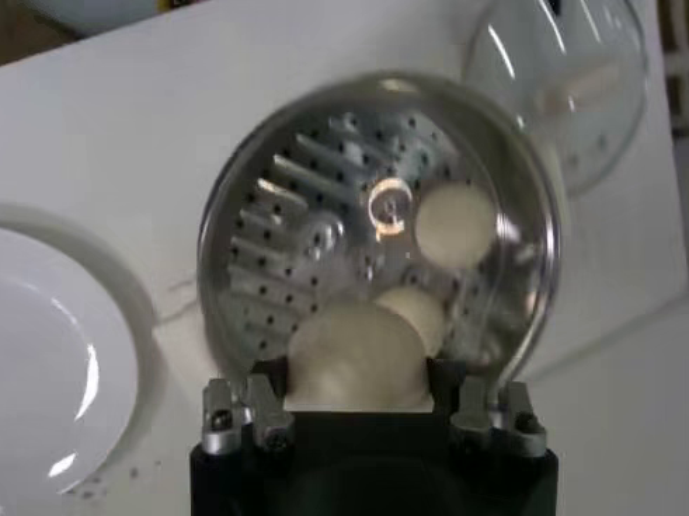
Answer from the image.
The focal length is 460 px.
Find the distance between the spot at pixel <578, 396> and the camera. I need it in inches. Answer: Approximately 25.1 inches.
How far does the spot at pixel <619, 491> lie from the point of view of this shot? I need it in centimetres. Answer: Approximately 49.5 centimetres.
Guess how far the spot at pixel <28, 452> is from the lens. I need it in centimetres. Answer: Approximately 49.5 centimetres.
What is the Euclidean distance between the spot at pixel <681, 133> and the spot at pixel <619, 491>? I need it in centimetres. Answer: Approximately 143.0 centimetres.
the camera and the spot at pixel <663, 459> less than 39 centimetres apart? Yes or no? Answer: No.
